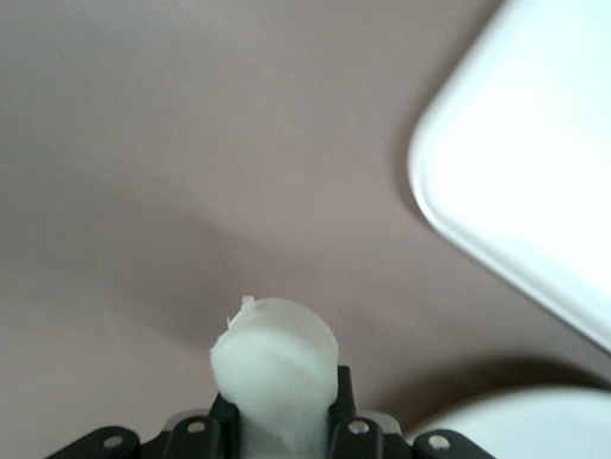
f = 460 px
By my estimate, the surface at x=559, y=386 is 21.9 cm from the camera.
The surface at x=541, y=142 sits 19.1 cm from the camera.
Of the surface at x=325, y=293 and the surface at x=100, y=444, the one in front from the camera's view is the surface at x=100, y=444.
From the viewpoint of this photo, the surface at x=451, y=28 is 18.8 cm away.
Relative to the camera, the surface at x=403, y=116 sits at a depth of 19.6 cm.
The distance from the camera to the surface at x=534, y=91 is 18.6 cm.
